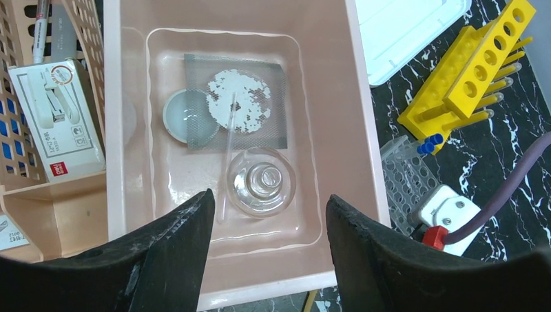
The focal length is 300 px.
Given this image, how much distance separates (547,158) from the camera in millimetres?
519

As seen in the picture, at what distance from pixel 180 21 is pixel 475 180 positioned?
0.478m

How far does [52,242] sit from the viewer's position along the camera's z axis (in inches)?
11.18

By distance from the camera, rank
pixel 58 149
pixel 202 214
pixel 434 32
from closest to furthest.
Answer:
1. pixel 202 214
2. pixel 58 149
3. pixel 434 32

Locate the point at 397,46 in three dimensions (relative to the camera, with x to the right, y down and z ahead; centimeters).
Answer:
(19.1, -17.1, 46.7)

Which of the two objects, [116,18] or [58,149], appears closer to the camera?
[116,18]

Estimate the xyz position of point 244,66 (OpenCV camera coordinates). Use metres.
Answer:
(-0.040, -0.114, 0.380)

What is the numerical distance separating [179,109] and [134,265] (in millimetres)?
290

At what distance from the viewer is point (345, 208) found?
12.0 centimetres

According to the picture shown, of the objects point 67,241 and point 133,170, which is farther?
point 67,241

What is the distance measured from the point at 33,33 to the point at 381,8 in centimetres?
47.2

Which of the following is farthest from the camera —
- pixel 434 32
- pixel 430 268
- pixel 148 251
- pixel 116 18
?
pixel 434 32

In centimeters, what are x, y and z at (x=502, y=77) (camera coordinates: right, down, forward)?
(32.9, -11.4, 43.2)

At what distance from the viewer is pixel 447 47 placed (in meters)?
0.501

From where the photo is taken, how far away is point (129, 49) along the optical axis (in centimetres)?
24.5

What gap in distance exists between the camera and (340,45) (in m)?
0.288

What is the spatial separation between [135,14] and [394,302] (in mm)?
300

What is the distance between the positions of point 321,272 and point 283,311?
160mm

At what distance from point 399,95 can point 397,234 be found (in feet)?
1.350

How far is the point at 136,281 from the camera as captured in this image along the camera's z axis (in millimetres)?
68

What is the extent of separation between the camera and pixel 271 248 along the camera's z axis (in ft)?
1.131

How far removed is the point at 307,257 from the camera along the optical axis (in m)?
0.285

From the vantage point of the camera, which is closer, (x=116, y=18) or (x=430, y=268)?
(x=430, y=268)
